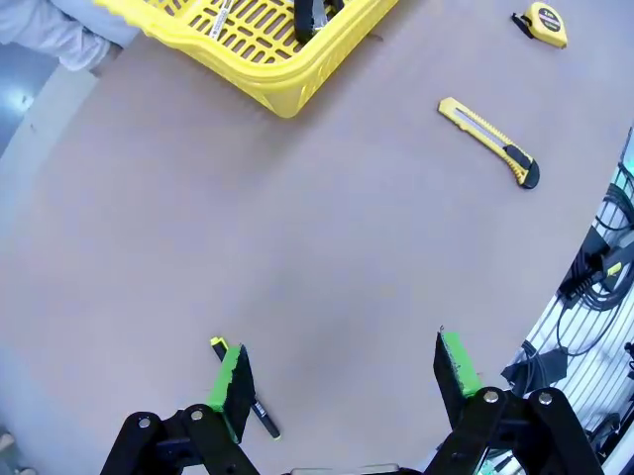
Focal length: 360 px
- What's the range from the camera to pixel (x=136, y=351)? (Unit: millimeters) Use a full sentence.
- The estimated depth of pixel (x=136, y=351) from the camera is 358 mm.
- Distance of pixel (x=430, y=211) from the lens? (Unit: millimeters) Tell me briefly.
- Pixel (x=430, y=211) is at a depth of 365 mm.
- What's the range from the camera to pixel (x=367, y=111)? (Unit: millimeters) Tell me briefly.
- Pixel (x=367, y=111) lies at roughly 356 mm from the camera.
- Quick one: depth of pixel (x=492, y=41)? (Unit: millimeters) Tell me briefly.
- The image puts pixel (x=492, y=41) at a depth of 357 mm.
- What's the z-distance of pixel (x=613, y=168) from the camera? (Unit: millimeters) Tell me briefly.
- The camera sees pixel (x=613, y=168) at a depth of 374 mm.
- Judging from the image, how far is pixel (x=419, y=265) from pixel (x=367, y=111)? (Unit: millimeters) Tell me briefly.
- Straight-line distance, pixel (x=419, y=265) to pixel (x=367, y=111): 173 mm.
